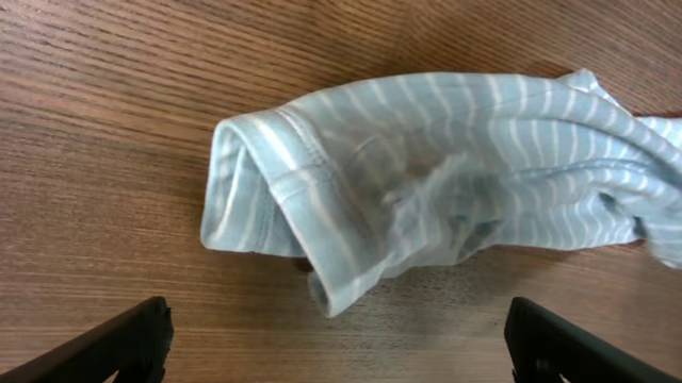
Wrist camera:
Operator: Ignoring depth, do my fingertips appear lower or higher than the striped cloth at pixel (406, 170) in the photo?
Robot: lower
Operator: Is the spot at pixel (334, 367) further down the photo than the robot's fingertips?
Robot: yes
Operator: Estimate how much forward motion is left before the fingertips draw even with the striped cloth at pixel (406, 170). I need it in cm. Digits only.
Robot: 6.8
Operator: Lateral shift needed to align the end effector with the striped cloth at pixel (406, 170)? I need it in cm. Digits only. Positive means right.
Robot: 2.9
